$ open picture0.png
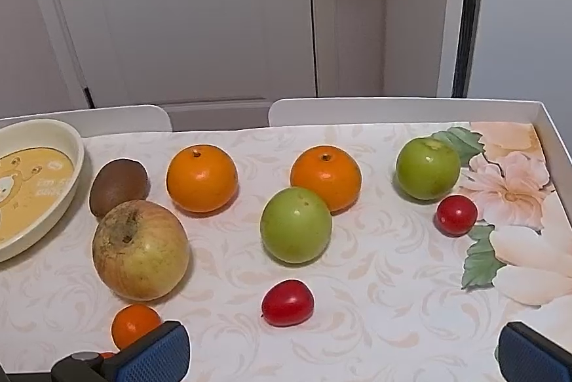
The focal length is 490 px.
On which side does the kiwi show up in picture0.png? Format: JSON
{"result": "left"}
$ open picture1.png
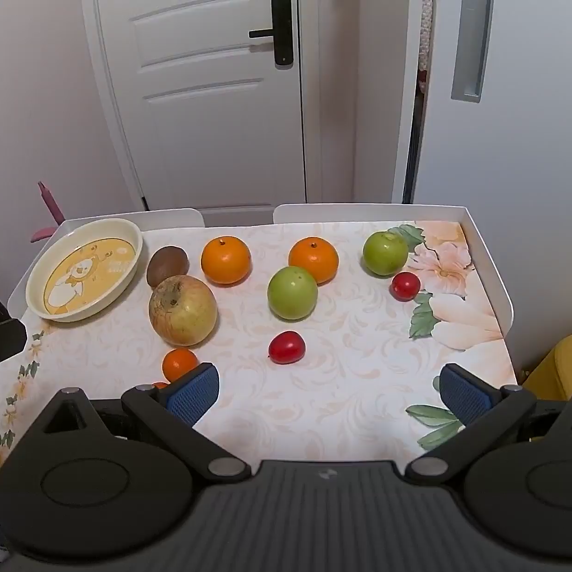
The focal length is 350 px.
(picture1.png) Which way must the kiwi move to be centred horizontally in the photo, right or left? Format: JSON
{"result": "right"}
